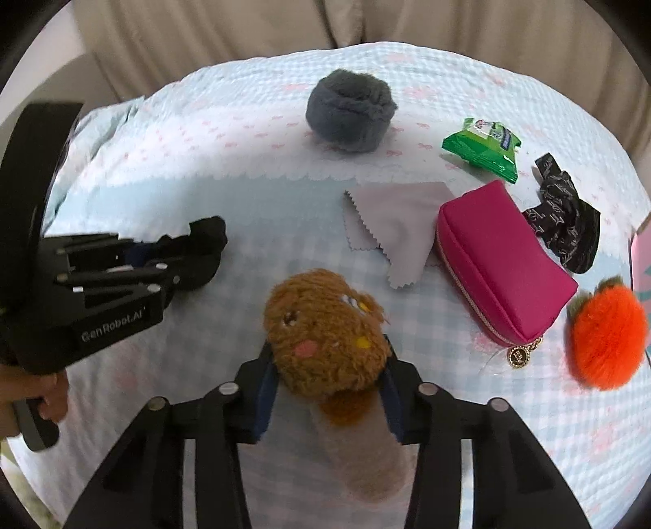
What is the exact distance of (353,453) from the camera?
11.2cm

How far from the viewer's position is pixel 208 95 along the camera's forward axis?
14.88 inches

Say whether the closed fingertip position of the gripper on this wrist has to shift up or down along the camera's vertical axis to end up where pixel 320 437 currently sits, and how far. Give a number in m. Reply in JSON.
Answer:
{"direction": "down", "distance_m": 0.056}

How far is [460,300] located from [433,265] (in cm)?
3.1

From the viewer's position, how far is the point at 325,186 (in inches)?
8.14

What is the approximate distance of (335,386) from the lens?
0.094 m

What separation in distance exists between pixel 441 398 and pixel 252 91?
1.642ft

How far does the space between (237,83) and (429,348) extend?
0.570 metres

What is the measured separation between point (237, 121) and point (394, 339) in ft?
1.128

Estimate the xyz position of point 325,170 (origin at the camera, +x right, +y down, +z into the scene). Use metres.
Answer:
(0.000, -0.096, 0.216)

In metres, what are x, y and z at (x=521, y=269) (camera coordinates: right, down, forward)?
(0.117, -0.003, 0.116)

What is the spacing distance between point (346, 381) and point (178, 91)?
0.752 meters

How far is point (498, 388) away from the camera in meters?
0.117

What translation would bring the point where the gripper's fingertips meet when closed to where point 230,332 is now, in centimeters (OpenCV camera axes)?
(-6.4, 0.2, 2.7)

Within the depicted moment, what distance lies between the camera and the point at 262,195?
21.1cm

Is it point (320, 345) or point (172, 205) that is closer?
point (320, 345)

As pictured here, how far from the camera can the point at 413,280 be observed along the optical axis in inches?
6.12

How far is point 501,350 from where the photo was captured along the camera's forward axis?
128mm

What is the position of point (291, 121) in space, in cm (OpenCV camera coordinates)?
(-4.3, -19.5, 27.3)

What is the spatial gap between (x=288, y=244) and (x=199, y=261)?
0.220 ft

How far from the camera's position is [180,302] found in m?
0.169

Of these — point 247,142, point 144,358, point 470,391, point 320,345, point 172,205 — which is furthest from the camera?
point 247,142

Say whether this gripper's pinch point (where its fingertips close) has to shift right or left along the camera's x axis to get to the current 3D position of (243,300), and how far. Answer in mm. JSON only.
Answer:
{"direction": "left", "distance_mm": 57}

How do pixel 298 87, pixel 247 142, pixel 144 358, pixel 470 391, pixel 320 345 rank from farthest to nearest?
pixel 298 87
pixel 247 142
pixel 144 358
pixel 470 391
pixel 320 345

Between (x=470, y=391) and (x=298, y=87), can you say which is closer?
(x=470, y=391)

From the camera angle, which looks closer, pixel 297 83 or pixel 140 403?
pixel 140 403

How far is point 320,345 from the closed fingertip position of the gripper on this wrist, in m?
0.033
